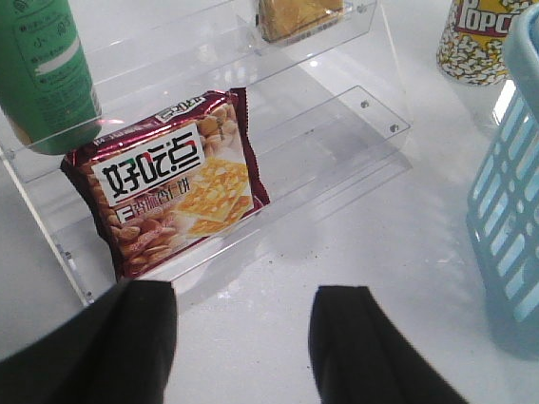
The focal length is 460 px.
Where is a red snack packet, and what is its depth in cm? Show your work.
Pixel: (175, 180)
Edge pixels: (94, 219), (249, 141)
Size in pixels = sqrt((249 - 94)^2 + (219 - 141)^2) = 174 px
Real size ≈ 13.7 cm
Distance from the camera = focal length * real size / size in pixels = 460 * 13.7 / 174 = 36.2 cm
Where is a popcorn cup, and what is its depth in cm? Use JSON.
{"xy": [479, 38], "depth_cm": 51.0}
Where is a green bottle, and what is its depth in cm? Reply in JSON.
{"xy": [28, 67], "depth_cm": 29.0}
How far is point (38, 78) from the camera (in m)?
0.297
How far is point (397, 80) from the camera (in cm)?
56.5
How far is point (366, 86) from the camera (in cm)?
56.0
